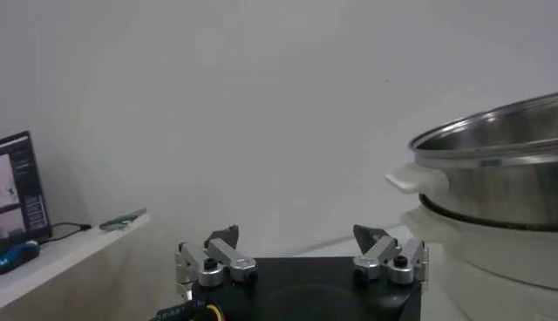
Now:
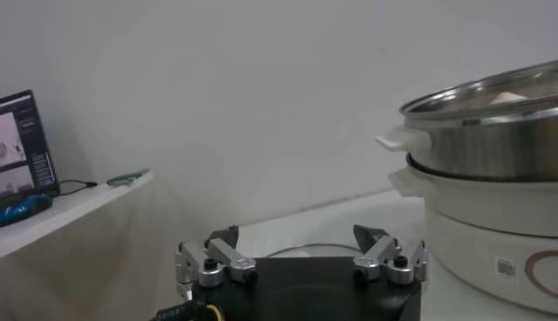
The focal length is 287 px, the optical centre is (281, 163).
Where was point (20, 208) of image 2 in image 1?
[2, 260]
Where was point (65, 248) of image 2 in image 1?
[56, 294]
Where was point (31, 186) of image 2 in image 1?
[22, 230]
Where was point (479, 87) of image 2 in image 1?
[491, 118]
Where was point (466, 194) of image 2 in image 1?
[493, 241]
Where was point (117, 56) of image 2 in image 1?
[116, 95]
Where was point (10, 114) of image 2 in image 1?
[6, 156]
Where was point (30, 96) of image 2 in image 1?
[28, 137]
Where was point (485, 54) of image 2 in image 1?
[489, 83]
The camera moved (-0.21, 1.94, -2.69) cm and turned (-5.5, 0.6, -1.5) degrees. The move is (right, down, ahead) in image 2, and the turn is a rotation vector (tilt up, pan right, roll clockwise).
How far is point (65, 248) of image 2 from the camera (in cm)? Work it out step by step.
Same point in image 1: (56, 294)
Lens distortion: small
Corrected for the turn = (56, 294) rotated by (5.5, -0.6, 1.5) degrees = (57, 257)
Disparity in y = 257 - 248 = 9 px, too small to triangulate
Estimated depth ≈ 82.0 cm
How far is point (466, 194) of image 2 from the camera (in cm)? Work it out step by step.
Same point in image 1: (493, 241)
Lens distortion: small
Corrected for the turn = (493, 241) rotated by (5.5, -0.6, 1.5) degrees = (482, 217)
Disparity in y = 217 - 194 = 23 px
Pixels from centre = 217 - 163 = 54 px
Depth = (focal length · move down - pixels from centre · move ahead) / disparity = (287 · 1.94 - 54 · (-2.69)) / 23 = (556.78 - (-145.26)) / 23 = 702.04 / 23 = 30.5 cm
